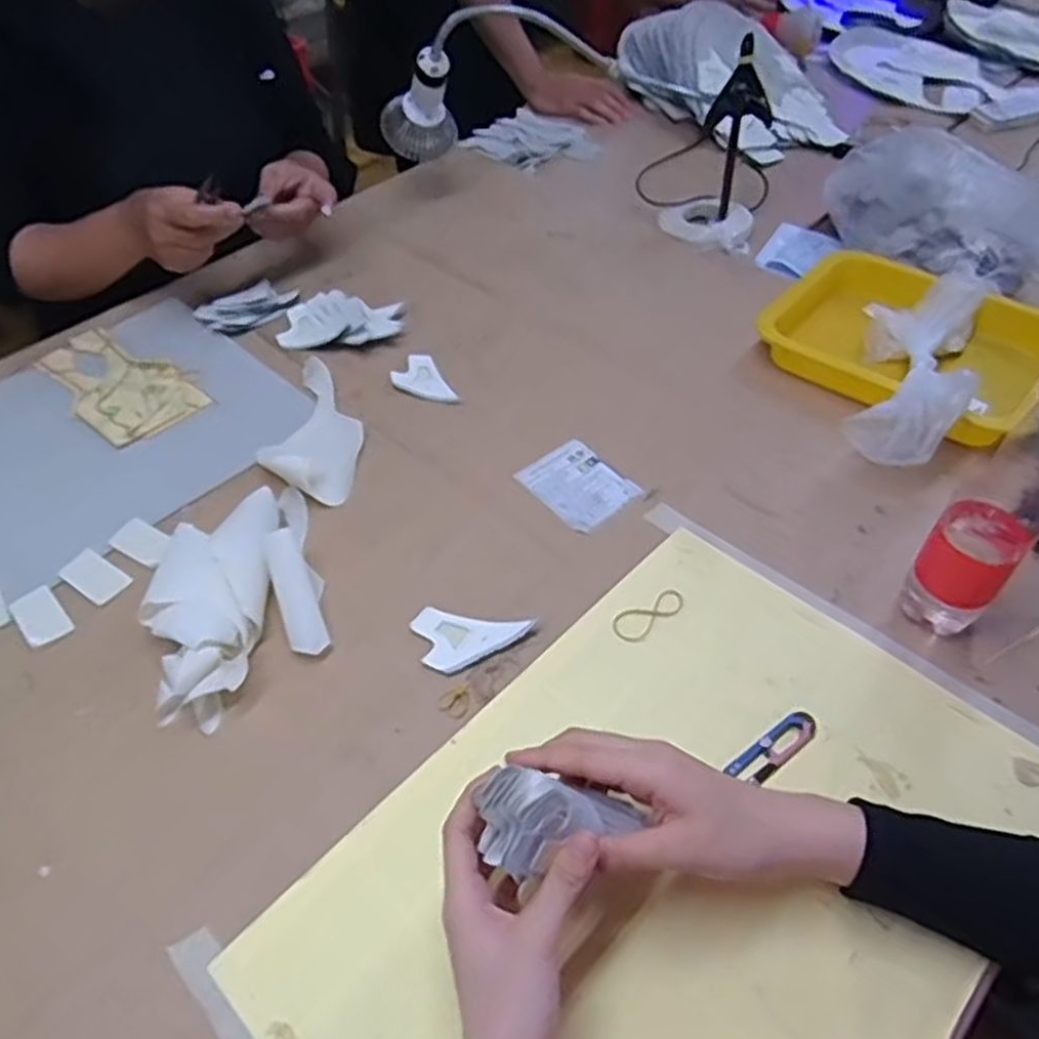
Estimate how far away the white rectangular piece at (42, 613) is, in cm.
61.5
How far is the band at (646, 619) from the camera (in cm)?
60.6
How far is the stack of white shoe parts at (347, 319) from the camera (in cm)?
85.8
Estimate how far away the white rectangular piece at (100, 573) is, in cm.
64.5
